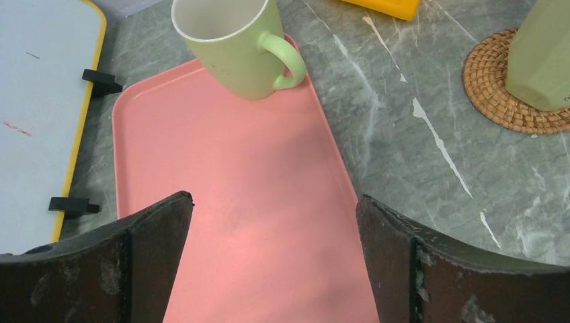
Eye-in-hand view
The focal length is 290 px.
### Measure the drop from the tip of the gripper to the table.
approximately 11.3 centimeters

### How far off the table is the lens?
approximately 25.5 centimeters

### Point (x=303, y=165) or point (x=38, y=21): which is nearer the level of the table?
point (x=303, y=165)

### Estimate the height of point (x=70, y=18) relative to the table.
approximately 5.1 centimeters

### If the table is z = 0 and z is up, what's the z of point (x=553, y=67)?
approximately 6.4 centimeters

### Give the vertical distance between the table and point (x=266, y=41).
approximately 8.9 centimeters

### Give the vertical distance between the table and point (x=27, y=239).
approximately 4.2 centimeters

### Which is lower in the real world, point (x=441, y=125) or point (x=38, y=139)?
point (x=441, y=125)

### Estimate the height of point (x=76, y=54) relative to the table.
approximately 3.9 centimeters

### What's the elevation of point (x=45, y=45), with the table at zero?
approximately 6.2 centimeters

